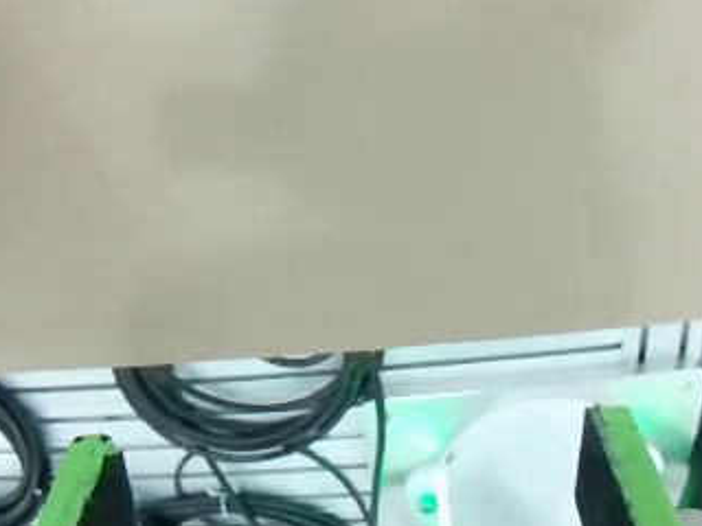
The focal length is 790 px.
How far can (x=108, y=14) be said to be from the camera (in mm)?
267

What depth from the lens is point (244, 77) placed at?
27.9cm

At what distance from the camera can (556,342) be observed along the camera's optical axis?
0.513 metres

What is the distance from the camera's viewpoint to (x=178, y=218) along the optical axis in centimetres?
30.8

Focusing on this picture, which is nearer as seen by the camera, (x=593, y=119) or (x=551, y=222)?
(x=593, y=119)

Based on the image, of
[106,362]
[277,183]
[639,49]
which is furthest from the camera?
[106,362]

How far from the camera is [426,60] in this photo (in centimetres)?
27.5

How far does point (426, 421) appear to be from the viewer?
53.5 cm

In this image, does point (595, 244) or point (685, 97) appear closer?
point (685, 97)

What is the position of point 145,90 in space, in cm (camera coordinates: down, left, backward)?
(-6.3, 7.5, -28.2)

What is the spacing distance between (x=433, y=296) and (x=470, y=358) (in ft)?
0.666

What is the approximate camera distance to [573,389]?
1.712 ft

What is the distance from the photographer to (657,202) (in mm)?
302

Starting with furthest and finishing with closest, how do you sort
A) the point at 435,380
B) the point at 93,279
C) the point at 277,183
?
the point at 435,380, the point at 93,279, the point at 277,183

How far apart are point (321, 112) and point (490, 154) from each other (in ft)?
0.213

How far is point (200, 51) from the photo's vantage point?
0.901 feet

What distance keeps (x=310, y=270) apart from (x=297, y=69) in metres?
0.084

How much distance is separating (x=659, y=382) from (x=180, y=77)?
394 millimetres

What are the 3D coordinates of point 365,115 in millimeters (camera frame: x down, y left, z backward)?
(-54, -5, -286)

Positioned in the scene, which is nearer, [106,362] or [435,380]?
[106,362]

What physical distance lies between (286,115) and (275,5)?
41 millimetres

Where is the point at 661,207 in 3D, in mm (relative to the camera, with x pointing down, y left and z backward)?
(-22, -125, -303)

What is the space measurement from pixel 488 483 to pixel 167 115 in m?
0.328
